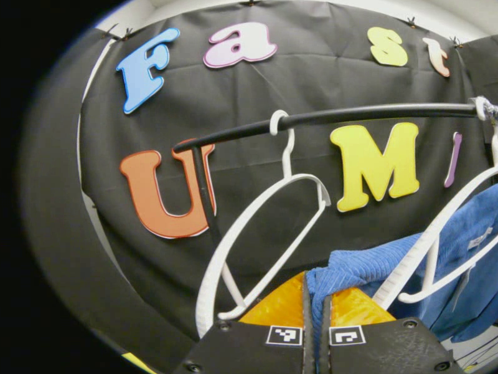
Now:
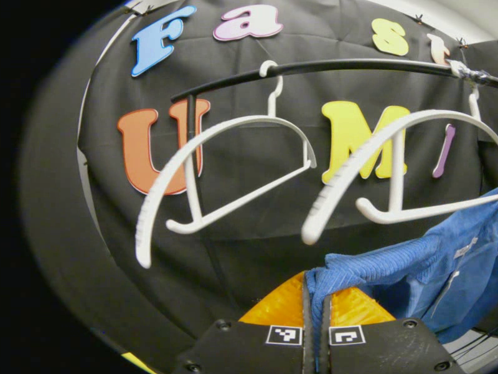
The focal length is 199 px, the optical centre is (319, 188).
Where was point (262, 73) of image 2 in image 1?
[273, 129]
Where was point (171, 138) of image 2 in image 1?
[179, 181]
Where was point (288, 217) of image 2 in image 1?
[308, 246]
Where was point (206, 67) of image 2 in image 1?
[203, 100]
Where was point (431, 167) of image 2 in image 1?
[442, 178]
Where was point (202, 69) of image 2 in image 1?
[198, 102]
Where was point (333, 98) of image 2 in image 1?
[339, 122]
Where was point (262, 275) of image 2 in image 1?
hidden
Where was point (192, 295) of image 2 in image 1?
hidden
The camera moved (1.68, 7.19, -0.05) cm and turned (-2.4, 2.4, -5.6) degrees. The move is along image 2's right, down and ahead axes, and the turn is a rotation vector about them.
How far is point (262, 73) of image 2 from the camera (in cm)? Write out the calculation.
In image 1: (273, 129)
Lens distortion: too large to triangulate
Estimated depth ≈ 19.9 cm
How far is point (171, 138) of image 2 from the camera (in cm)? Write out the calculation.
In image 1: (179, 181)
Lens distortion: too large to triangulate
Estimated depth ≈ 41.5 cm
